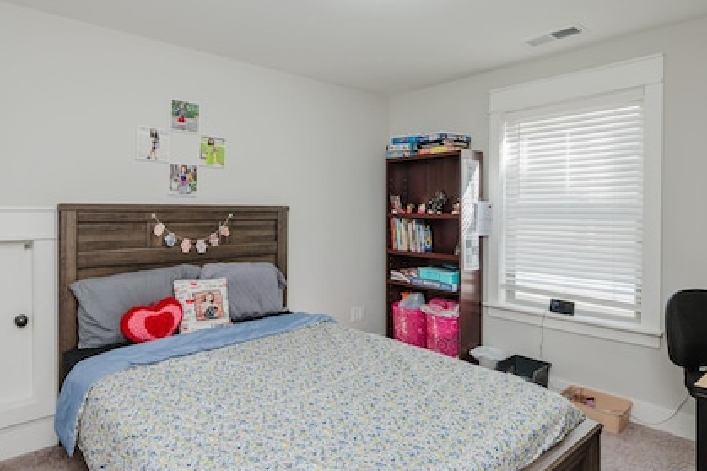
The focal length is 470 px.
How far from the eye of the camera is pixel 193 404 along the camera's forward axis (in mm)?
1734

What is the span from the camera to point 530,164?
359cm

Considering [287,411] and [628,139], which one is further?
[628,139]

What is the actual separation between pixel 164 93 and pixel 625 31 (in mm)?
2846

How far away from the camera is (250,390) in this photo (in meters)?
1.88

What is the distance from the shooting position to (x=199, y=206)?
3027 mm

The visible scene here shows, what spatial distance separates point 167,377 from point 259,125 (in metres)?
2.06

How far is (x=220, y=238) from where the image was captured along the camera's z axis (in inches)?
124

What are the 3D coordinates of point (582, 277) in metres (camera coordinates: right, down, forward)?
(1.54, 0.29, 3.40)

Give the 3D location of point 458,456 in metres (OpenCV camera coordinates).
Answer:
(0.31, 0.68, 1.48)

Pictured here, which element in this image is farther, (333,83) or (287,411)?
(333,83)

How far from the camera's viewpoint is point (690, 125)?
2.95 metres

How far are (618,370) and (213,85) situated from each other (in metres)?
3.27

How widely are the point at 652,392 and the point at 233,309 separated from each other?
2628 mm

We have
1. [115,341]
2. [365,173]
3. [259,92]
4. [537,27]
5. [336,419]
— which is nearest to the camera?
[336,419]

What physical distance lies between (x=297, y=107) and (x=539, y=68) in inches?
69.1

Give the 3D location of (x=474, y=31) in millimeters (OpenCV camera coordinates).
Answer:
(707, -1222, 2935)

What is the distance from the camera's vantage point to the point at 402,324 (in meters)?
3.96

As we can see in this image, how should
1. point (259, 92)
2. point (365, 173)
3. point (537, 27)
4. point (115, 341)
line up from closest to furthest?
point (115, 341)
point (537, 27)
point (259, 92)
point (365, 173)

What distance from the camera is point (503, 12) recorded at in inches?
106

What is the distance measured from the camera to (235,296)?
2.91 metres

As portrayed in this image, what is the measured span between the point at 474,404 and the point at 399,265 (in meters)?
2.56

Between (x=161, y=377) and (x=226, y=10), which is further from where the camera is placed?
(x=226, y=10)
